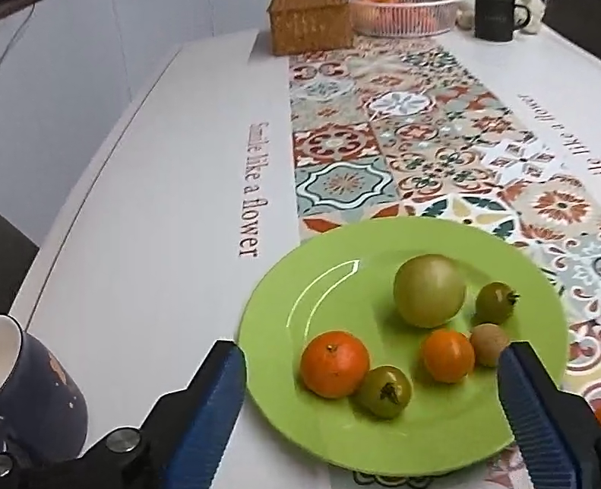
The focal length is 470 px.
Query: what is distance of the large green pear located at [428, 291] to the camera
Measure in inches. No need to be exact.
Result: Roughly 11 inches
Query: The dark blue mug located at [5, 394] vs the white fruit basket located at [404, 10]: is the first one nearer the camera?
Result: Yes
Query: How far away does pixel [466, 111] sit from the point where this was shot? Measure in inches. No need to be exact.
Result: Roughly 23 inches
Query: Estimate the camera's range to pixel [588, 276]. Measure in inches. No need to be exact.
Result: Roughly 13 inches
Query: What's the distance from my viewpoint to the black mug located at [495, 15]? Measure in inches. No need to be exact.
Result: Roughly 31 inches
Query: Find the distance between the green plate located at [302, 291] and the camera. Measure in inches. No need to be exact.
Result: Roughly 14 inches
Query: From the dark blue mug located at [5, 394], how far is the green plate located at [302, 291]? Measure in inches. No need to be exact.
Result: Roughly 9 inches
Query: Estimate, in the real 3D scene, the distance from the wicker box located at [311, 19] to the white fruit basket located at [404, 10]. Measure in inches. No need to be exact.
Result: Roughly 7 inches
